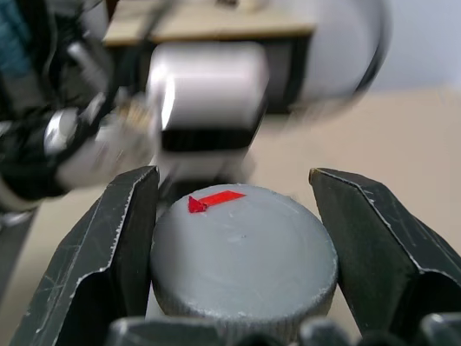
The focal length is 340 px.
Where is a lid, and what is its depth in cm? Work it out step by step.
Pixel: (244, 257)
Edges: (150, 252), (337, 271)
Span in the image = sqrt((337 - 150)^2 + (271 - 252)^2) = 188 px
Actual span: about 4.3 cm
Distance = focal length * actual span / span in the image = 340 * 4.3 / 188 = 7.8 cm
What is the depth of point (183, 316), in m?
0.070
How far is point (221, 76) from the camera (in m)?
0.131
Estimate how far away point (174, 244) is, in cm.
8.2
